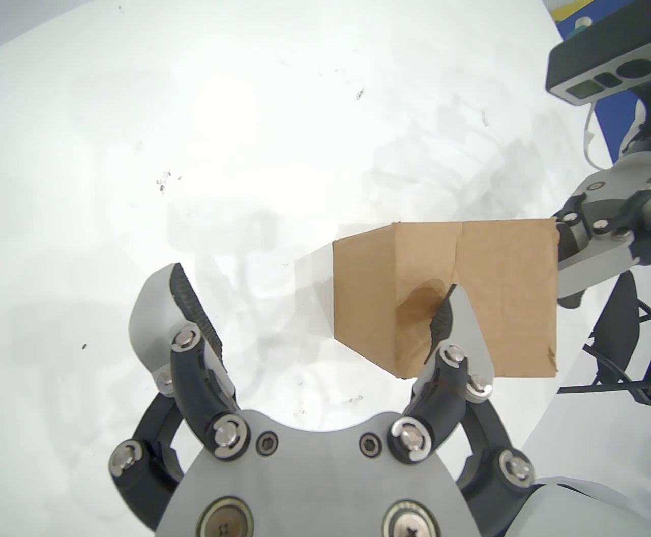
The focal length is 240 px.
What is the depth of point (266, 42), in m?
0.178
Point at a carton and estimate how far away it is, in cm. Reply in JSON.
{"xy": [478, 285], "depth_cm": 12.0}
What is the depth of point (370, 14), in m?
0.209
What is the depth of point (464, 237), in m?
0.121
